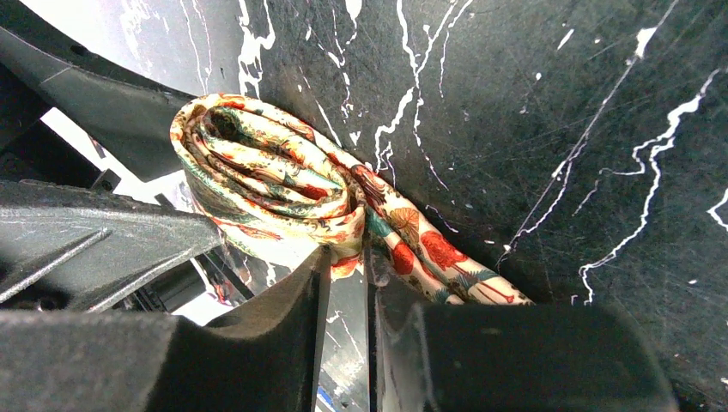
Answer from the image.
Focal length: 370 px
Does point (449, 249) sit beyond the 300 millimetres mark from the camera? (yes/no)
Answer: No
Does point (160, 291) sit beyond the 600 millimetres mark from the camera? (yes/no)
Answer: No
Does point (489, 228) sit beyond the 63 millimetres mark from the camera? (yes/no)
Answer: Yes
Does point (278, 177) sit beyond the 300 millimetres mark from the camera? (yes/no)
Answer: No
